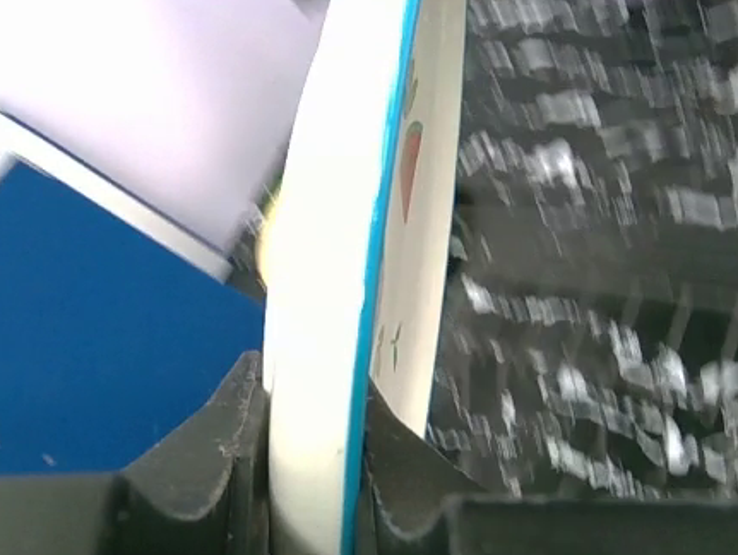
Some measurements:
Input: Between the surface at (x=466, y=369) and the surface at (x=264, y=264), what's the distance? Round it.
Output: approximately 0.29 m
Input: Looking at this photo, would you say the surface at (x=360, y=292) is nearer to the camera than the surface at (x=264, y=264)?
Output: yes
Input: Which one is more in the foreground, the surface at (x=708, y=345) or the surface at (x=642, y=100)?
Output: the surface at (x=708, y=345)
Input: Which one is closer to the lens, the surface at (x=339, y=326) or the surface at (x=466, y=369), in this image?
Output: the surface at (x=339, y=326)
